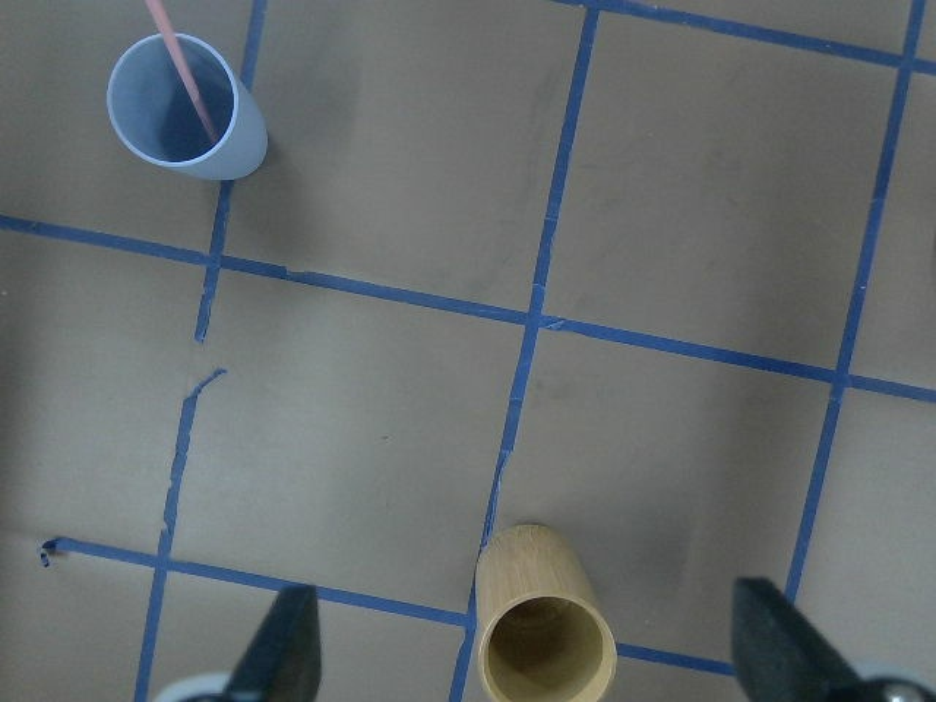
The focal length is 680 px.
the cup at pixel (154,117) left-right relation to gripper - Left.
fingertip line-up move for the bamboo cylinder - 41 millimeters to the right and 187 millimeters down.
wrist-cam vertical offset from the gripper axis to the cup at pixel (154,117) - 179 millimeters up.
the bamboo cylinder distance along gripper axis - 300 millimeters.
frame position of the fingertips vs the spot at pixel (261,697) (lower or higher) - Higher.
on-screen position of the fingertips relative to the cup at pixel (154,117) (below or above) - Below.
